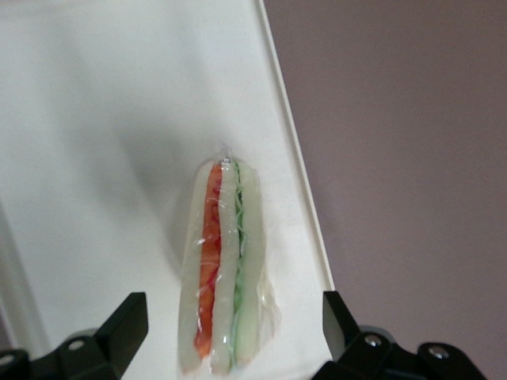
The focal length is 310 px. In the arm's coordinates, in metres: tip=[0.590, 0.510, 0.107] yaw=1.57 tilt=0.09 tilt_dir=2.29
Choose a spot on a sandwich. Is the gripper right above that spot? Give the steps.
Sandwich: pixel (222, 269)
Going straight down, the gripper lands at: (237, 269)
Gap right in the picture ≈ -0.010 m
Gap up in the picture ≈ 0.000 m
Picture right, in the arm's axes = (cos(yaw), sin(yaw)) = (cos(1.57), sin(1.57)) = (0.001, 1.000)
Picture up, in the arm's axes = (-sin(yaw), cos(yaw)) = (-1.000, 0.001)
Move = gap right · picture right + gap up · picture up = -0.010 · (0.001, 1.000) + 0.000 · (-1.000, 0.001) = (0.000, -0.010) m
New position = tip + move = (0.590, 0.510) + (0.000, -0.010) = (0.590, 0.500) m
Length of the move = √(0.000² + (-0.010)²) = 0.010 m
Lined up (within 0.02 m)? 0.010 < 0.02, so yes
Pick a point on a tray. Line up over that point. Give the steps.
Tray: pixel (95, 158)
Going straight down, the gripper lands at: (237, 269)
Gap right in the picture ≈ -0.116 m
Gap up in the picture ≈ 0.075 m
Picture right, in the arm's axes = (cos(yaw), sin(yaw)) = (cos(1.57), sin(1.57)) = (0.001, 1.000)
Picture up, in the arm's axes = (-sin(yaw), cos(yaw)) = (-1.000, 0.001)
Move = gap right · picture right + gap up · picture up = -0.116 · (0.001, 1.000) + 0.075 · (-1.000, 0.001) = (-0.075, -0.116) m
New position = tip + move = (0.590, 0.510) + (-0.075, -0.116) = (0.515, 0.394) m
Length of the move = √((-0.075)² + (-0.116)²) = 0.138 m
Lined up before moving (within 0.02 m)? 0.138 ≥ 0.02, so no
